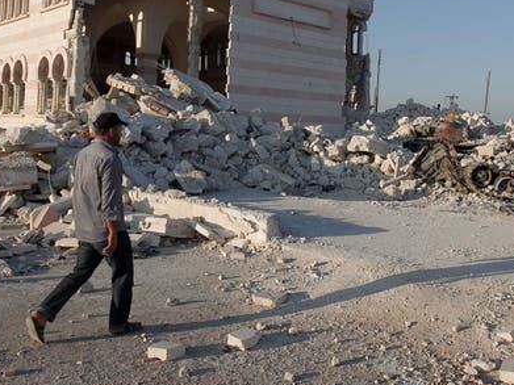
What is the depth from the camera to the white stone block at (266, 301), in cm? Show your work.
Edges: (250, 297), (285, 300)
Real size parallel to the image plane ≈ 27.7 cm
Apparent size = √((285 - 250)² + (300 - 297)²) = 35 px
Focal length ≈ 570 px
Distance from the camera = focal length · real size / apparent size = 570 · 27.7 / 35 = 451.1 cm
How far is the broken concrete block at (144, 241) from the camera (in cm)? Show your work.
Edges: (130, 240), (160, 240)
Real size parallel to the image plane ≈ 32.8 cm
Apparent size = 160 - 130 = 30 px
Distance from the camera = focal length · real size / apparent size = 570 · 32.8 / 30 = 623.2 cm
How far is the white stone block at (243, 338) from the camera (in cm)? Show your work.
Edges: (226, 339), (260, 339)
Real size parallel to the image plane ≈ 21.7 cm
Apparent size = 260 - 226 = 34 px
Distance from the camera = focal length · real size / apparent size = 570 · 21.7 / 34 = 363.8 cm
